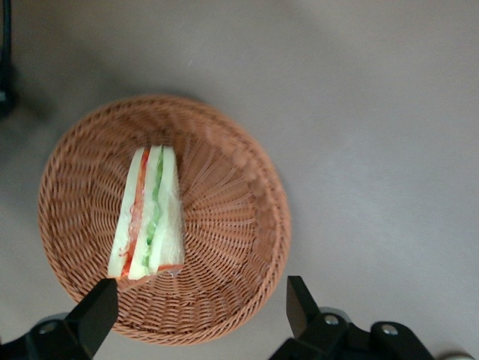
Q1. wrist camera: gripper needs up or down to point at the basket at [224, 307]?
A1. down

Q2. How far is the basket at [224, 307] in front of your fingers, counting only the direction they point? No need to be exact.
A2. 18cm

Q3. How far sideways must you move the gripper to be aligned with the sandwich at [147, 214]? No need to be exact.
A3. left 8cm

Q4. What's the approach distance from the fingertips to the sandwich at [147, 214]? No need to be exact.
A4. 12cm

